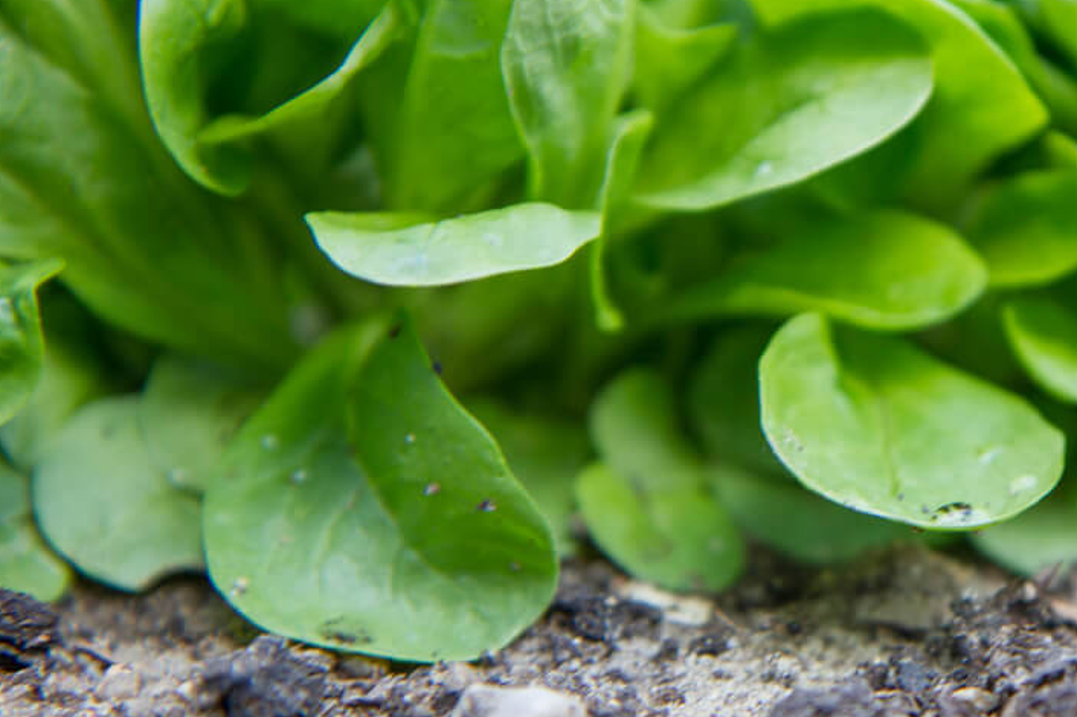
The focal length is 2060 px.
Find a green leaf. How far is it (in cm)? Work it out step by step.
Position in the image: (374, 513)
Opposite edges: (247, 421), (527, 624)
Span in pixels = sqrt((527 - 247)^2 + (624 - 421)^2) = 346 px
Physical span: about 2.8 cm
Distance = focal length * physical span / span in pixels = 2060 * 2.8 / 346 = 16.7 cm
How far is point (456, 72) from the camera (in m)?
0.165
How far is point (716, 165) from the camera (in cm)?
17.3
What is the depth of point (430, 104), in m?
0.167
